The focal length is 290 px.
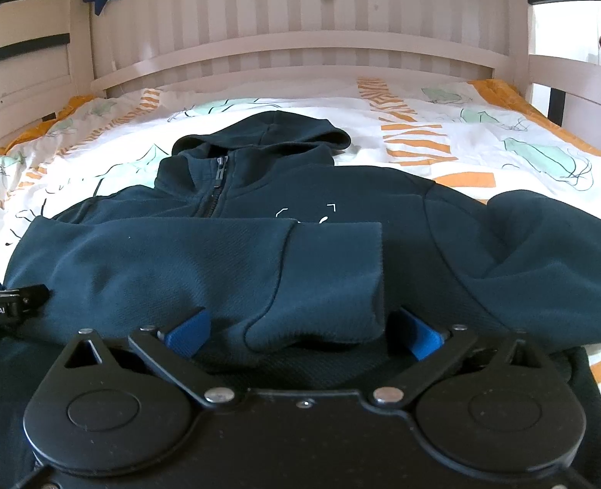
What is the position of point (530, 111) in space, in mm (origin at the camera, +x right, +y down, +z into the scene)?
(651, -378, 547)

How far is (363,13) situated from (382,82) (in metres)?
0.308

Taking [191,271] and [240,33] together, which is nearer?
[191,271]

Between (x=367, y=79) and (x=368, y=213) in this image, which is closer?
(x=368, y=213)

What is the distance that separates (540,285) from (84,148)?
0.872m

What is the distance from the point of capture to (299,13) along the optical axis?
79.7cm

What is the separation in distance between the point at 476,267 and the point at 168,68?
125.8 cm

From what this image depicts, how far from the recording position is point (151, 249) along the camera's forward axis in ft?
0.516

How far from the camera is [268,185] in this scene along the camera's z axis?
23.6 centimetres

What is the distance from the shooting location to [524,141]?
1.188 ft

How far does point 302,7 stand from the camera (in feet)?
2.570

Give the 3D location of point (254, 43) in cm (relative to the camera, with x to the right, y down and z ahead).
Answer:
(-17.4, -74.4, 85.9)

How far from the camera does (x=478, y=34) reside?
70.7 centimetres

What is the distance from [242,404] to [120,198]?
29.8 centimetres

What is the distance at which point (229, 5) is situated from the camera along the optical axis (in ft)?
2.596

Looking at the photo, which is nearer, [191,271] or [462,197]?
[191,271]

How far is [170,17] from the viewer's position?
816 millimetres

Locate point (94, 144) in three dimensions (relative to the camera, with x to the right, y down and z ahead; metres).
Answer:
(-0.542, -0.261, 0.572)

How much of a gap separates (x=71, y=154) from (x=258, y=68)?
28.92 inches

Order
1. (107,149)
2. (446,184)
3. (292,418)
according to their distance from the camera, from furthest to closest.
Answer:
(107,149)
(446,184)
(292,418)

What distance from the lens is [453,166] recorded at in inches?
9.89

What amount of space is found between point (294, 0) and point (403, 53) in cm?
45.1

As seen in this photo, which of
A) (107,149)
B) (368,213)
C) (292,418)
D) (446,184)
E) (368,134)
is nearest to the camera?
(292,418)
